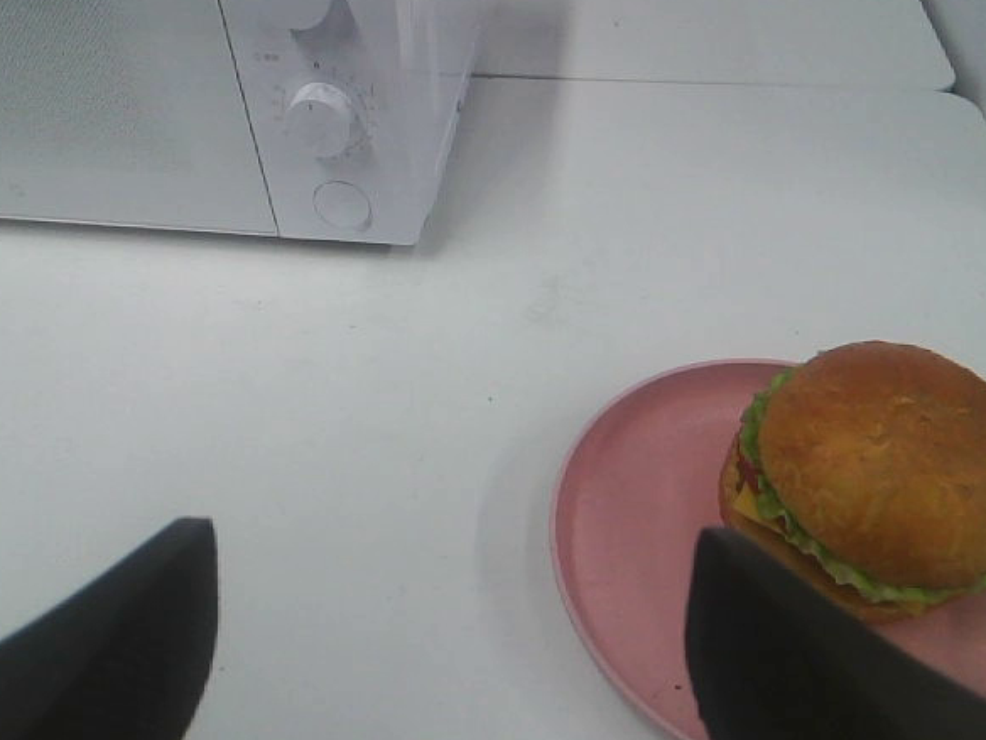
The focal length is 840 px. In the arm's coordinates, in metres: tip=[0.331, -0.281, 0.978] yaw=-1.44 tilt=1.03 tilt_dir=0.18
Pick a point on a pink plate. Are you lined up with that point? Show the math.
Pink plate: pixel (639, 529)
Where the gripper would land if lowered vertically: below the image
Gap right in the image ≈ 0.070 m
Gap up in the image ≈ 0.131 m
Image right, in the arm's axes = (cos(yaw), sin(yaw)) = (cos(-1.44), sin(-1.44)) = (0.130, -0.991)
Image up, in the arm's axes = (-sin(yaw), cos(yaw)) = (0.991, 0.130)
Move = gap right * image right + gap up * image up = 0.070 * (0.130, -0.991) + 0.131 * (0.991, 0.130) = (0.139, -0.052) m
Target = tip + move = (0.331, -0.281) + (0.139, -0.052) = (0.470, -0.333) m
Distance to move = sqrt(0.139^2 + (-0.052)^2) = 0.148 m
Lined up (within 0.02 m)? 0.148 >= 0.02, so no
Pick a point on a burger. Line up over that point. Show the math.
Burger: pixel (875, 470)
Where the gripper would land if lowered vertically: below the image
Gap right in the image ≈ 0.140 m
Gap up in the image ≈ 0.106 m
Image right, in the arm's axes = (cos(yaw), sin(yaw)) = (cos(-1.44), sin(-1.44)) = (0.130, -0.991)
Image up, in the arm's axes = (-sin(yaw), cos(yaw)) = (0.991, 0.130)
Move = gap right * image right + gap up * image up = 0.140 * (0.130, -0.991) + 0.106 * (0.991, 0.130) = (0.123, -0.125) m
Target = tip + move = (0.331, -0.281) + (0.123, -0.125) = (0.454, -0.406) m
Distance to move = sqrt(0.123^2 + (-0.125)^2) = 0.175 m
Lined up to begin with (within 0.02 m)? 0.175 >= 0.02, so no
